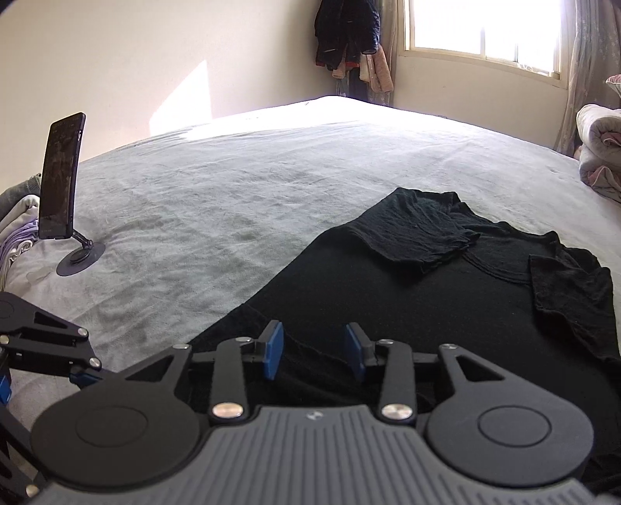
Which has the larger distance to the camera, point column 169, row 98 or the stand located at column 80, row 256?
point column 169, row 98
how far between the stand located at column 80, row 256 and point column 234, row 149
I need it in centimeters.
46.0
camera to point column 189, row 96 distance pls
I need it in centimeters.
145.3
